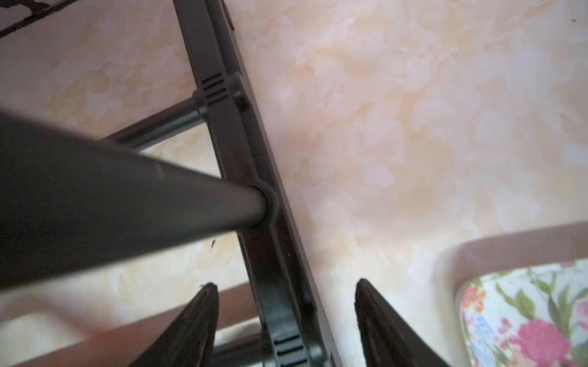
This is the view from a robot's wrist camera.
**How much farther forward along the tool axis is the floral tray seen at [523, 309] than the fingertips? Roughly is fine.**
19 mm

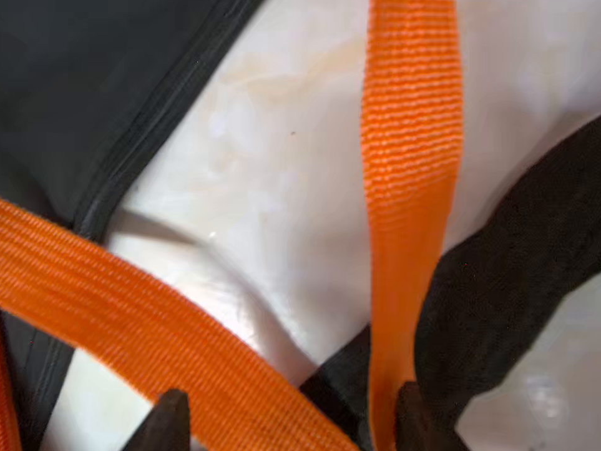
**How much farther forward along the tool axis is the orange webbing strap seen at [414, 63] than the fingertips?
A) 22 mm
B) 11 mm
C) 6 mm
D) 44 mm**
D)

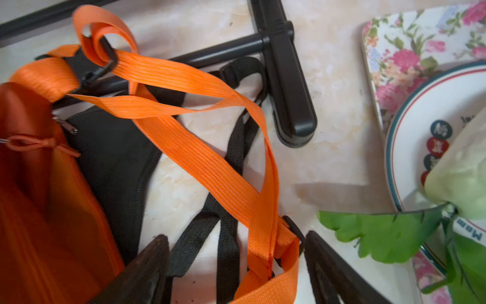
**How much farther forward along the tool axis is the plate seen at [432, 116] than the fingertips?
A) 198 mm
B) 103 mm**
B)

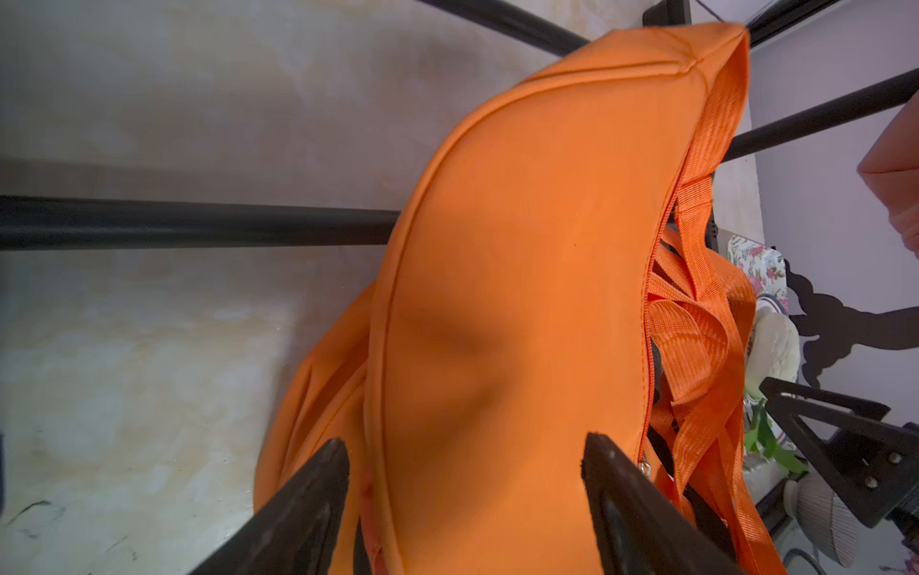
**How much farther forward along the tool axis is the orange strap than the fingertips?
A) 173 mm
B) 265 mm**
A)

